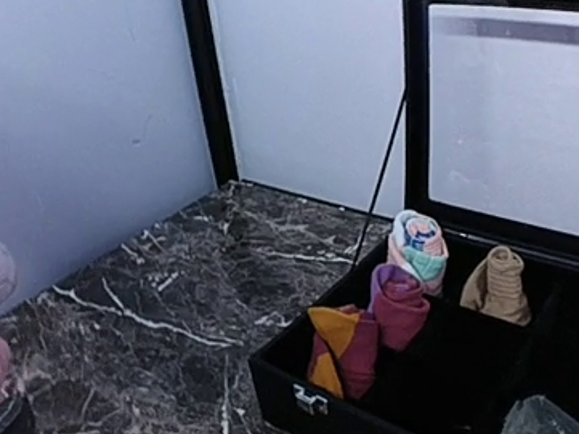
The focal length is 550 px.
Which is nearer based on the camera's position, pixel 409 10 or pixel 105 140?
pixel 409 10

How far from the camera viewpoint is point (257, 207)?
2.650 ft

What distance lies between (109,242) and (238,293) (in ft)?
0.900

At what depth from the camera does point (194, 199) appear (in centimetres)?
91.9

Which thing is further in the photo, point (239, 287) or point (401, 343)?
point (239, 287)

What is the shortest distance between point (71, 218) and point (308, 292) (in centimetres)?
36.1

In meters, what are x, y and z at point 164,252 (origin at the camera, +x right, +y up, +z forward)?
(-0.168, -0.049, 0.729)

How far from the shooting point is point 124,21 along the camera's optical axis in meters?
0.734

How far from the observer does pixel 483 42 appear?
469mm

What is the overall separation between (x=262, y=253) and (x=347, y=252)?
108mm

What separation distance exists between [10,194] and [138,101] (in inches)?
9.46

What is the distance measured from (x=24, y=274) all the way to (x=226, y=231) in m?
0.292

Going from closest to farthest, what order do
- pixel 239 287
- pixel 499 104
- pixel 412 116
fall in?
1. pixel 499 104
2. pixel 412 116
3. pixel 239 287

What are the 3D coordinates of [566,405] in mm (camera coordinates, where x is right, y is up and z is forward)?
(216, -152, 378)

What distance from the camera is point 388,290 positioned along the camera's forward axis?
45.2 cm

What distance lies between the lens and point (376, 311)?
45.3 cm

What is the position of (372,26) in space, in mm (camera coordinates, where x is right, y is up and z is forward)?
(104, 234, 643)

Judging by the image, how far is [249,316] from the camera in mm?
596

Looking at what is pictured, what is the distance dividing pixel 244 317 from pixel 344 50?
360 mm

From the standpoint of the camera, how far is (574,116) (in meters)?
0.444

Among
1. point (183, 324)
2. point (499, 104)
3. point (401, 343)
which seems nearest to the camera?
point (401, 343)

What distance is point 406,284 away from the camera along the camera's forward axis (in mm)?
454
